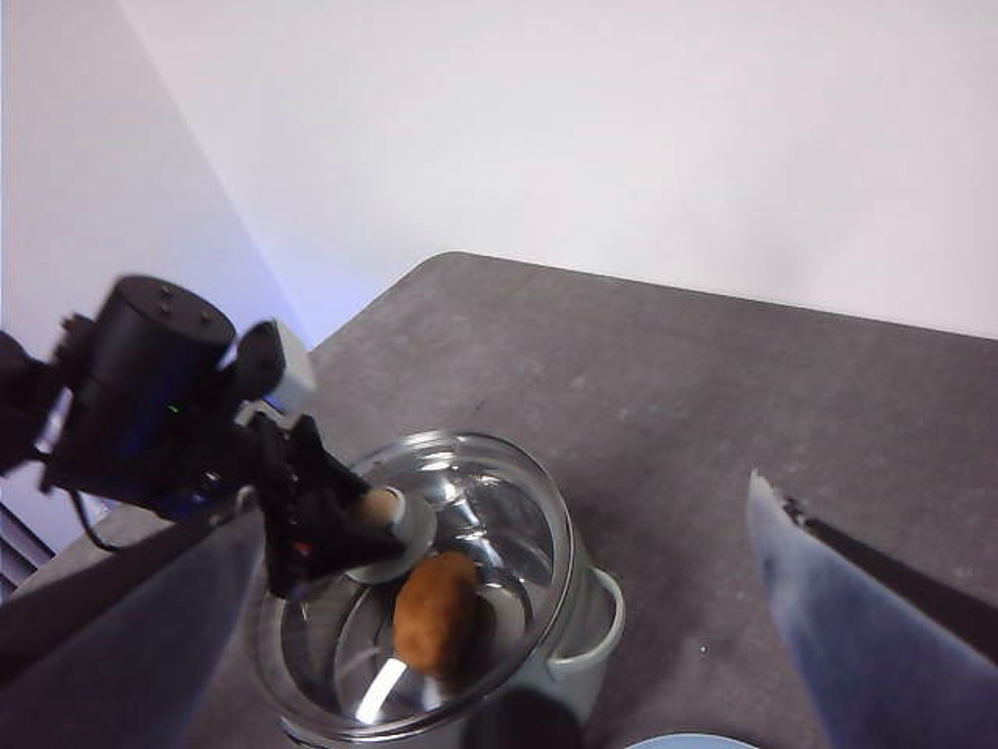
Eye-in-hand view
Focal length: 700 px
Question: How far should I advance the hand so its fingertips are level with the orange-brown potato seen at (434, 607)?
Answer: Looks like 29.3 cm.

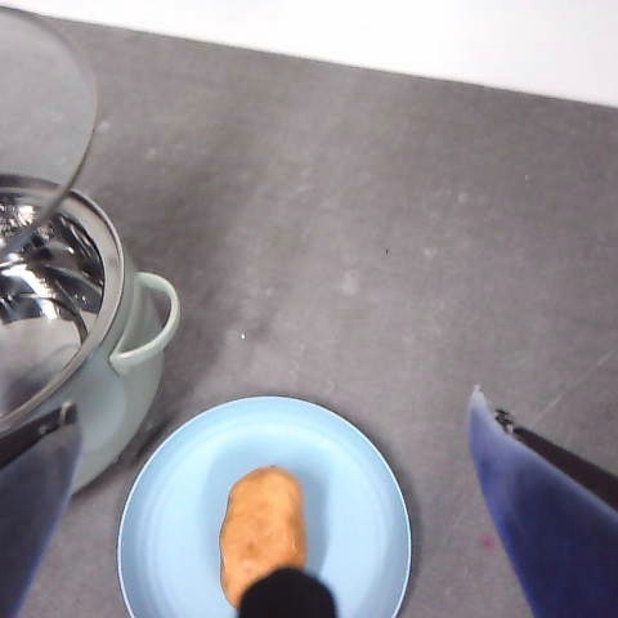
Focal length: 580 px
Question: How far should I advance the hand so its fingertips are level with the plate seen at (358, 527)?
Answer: Looks like 22.0 cm.

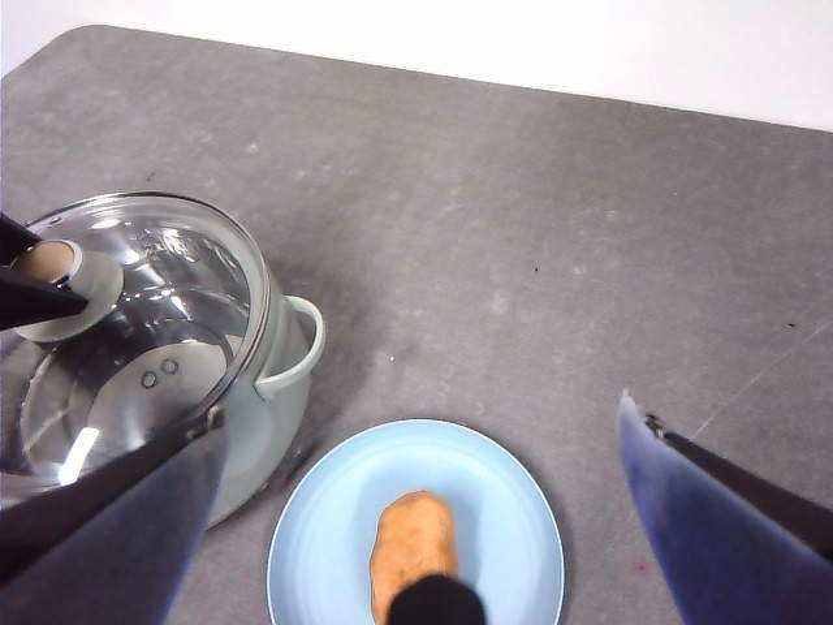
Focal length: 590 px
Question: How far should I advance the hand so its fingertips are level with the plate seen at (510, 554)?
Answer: Looks like 21.1 cm.

